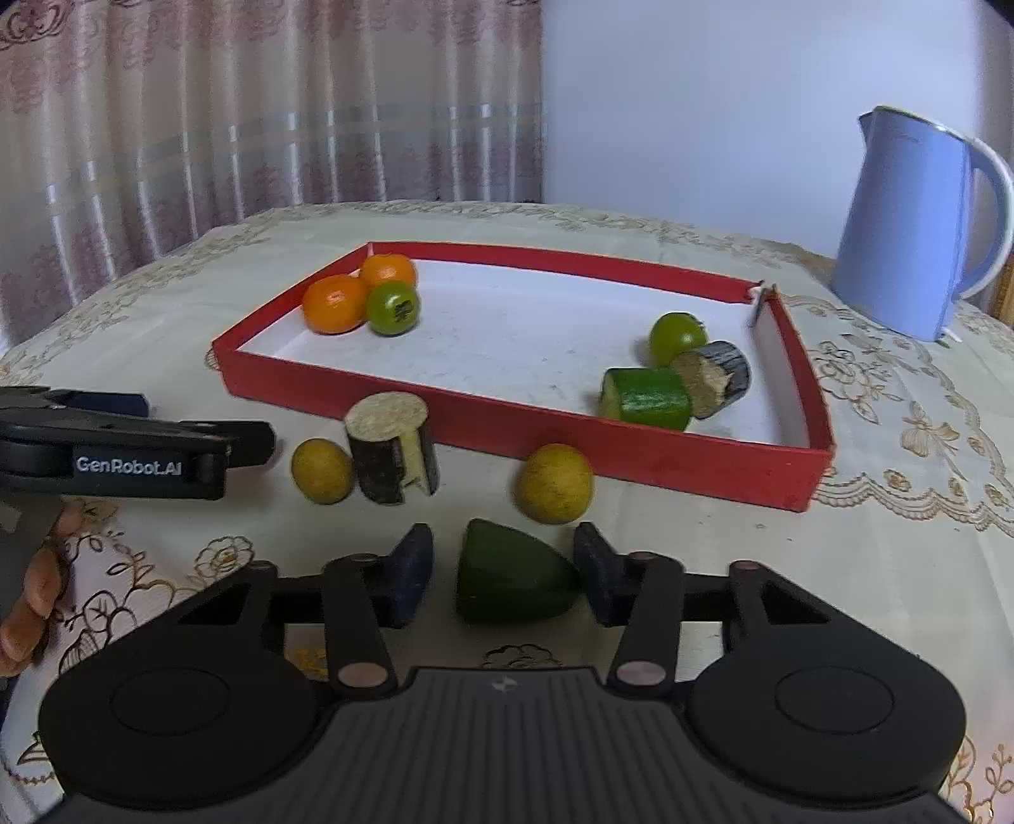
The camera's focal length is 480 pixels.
[INFO] the cut cylinder at column 392, row 450 width, estimated: 1.2 inches
[INFO] the yellow fruit at column 554, row 487 real width: 1.1 inches
[INFO] the cut cylinder at column 392, row 450 major axis length: 1.8 inches
